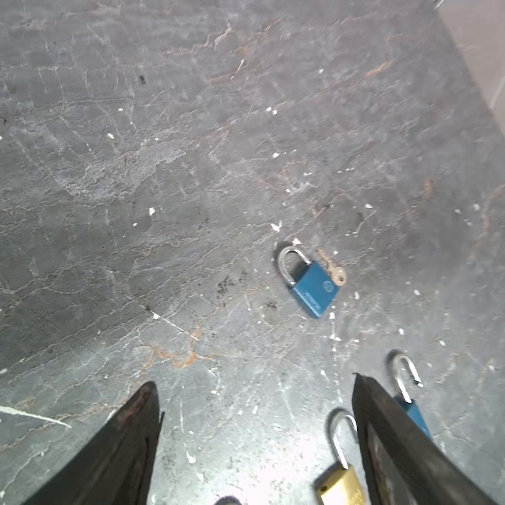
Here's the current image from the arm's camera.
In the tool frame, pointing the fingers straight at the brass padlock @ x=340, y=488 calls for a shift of 6.3 cm right and 16.9 cm down.
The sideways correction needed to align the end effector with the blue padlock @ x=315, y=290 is 5.2 cm right.
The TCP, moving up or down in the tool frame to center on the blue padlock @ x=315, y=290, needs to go 6.3 cm down.
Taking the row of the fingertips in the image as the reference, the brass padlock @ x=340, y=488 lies below it.
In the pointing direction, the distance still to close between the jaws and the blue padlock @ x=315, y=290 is 14.4 cm.
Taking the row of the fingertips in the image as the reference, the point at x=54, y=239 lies above it.
